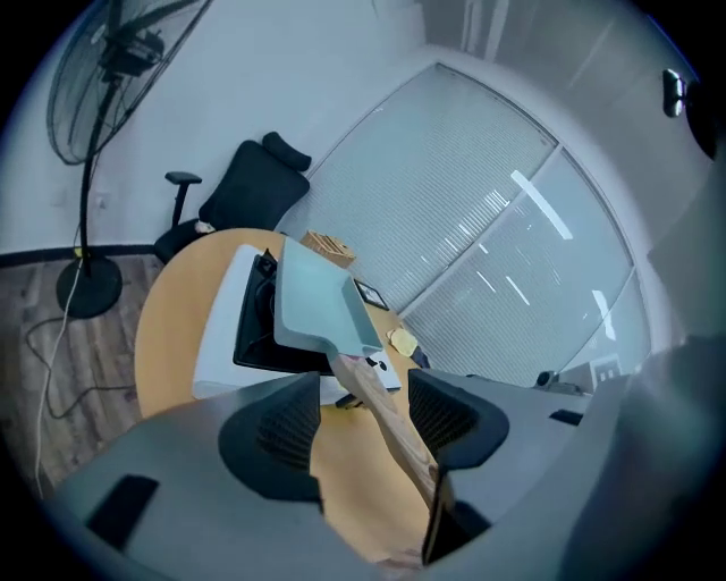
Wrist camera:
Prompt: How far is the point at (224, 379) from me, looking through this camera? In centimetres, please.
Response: About 11.6 cm

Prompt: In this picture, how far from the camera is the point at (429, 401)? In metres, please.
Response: About 0.067 m

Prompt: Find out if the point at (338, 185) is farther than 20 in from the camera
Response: Yep

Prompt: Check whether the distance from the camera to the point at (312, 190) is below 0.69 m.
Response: Nope

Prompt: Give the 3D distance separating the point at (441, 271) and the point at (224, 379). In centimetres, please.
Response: About 94.6 cm

